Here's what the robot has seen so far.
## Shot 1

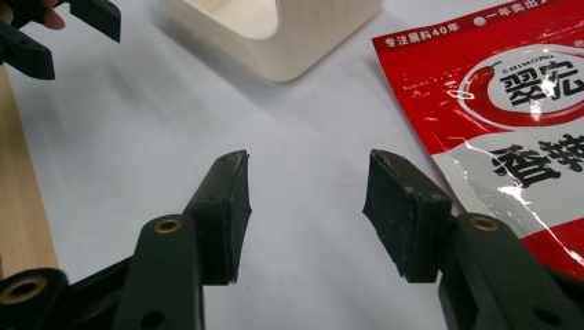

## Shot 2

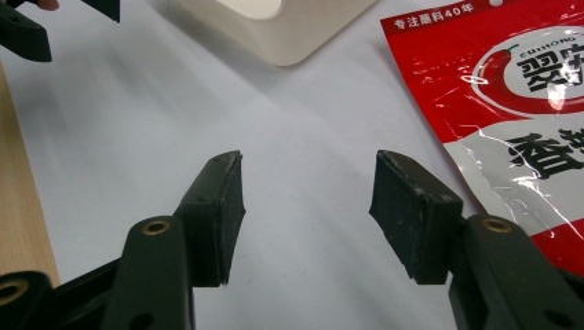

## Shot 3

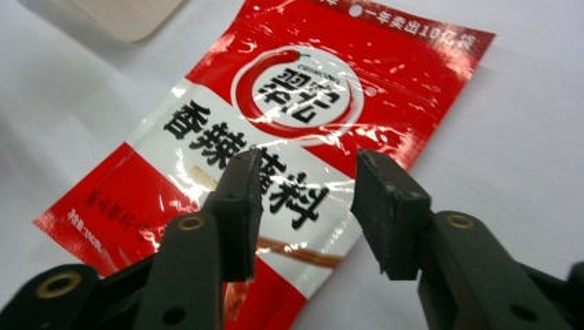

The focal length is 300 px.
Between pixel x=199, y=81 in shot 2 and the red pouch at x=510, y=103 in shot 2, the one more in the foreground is the red pouch at x=510, y=103 in shot 2.
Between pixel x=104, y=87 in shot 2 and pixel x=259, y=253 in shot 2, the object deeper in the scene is pixel x=104, y=87 in shot 2.
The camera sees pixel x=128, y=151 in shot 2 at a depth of 23 cm.
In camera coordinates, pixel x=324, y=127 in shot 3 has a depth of 17 cm.
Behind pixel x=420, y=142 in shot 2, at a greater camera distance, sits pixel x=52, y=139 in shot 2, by 9 cm.
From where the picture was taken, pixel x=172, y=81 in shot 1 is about 28 cm away.
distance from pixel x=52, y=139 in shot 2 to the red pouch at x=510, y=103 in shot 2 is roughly 34 cm
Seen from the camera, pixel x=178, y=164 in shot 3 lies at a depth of 18 cm.
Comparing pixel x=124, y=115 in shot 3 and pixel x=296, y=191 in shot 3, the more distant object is pixel x=124, y=115 in shot 3.
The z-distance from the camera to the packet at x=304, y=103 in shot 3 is 18 cm.
